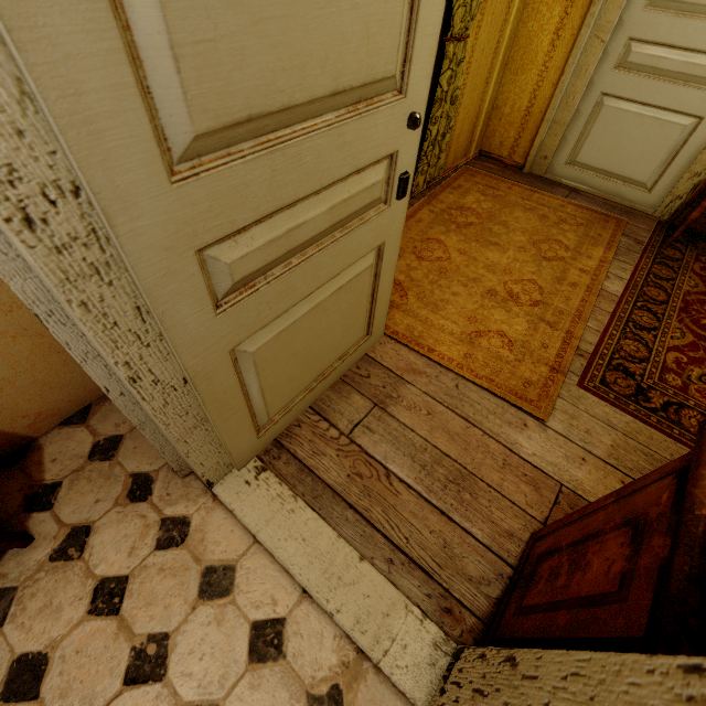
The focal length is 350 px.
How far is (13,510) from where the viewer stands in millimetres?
1478

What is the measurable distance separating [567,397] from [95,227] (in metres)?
2.22

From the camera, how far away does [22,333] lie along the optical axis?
4.60 feet

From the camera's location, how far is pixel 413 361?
2.10 meters

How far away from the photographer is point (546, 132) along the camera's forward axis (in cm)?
354

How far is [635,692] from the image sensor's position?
0.49 meters

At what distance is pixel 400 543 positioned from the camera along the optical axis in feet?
4.86

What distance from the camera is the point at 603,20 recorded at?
287 cm

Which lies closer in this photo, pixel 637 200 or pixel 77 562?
pixel 77 562

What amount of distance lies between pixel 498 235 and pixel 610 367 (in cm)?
142

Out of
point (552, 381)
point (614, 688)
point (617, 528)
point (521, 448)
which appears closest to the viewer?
point (614, 688)

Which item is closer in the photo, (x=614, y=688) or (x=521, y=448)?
(x=614, y=688)

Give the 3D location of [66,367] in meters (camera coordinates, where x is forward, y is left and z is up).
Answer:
(1.61, 1.31, -0.07)

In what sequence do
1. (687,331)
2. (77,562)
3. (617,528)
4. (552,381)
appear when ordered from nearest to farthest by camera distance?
(617,528), (77,562), (552,381), (687,331)

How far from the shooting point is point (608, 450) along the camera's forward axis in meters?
1.81

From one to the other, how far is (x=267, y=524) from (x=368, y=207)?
133 centimetres

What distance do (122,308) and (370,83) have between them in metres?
0.87

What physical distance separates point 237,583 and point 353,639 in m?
0.48

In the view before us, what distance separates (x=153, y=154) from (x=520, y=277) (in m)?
2.58

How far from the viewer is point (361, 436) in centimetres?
178

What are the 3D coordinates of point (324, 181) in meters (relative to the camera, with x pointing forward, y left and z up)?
(1.03, 0.08, 0.50)

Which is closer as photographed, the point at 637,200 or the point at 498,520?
the point at 498,520

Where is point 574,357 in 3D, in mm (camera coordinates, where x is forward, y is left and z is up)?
(2189, -1372, -31)
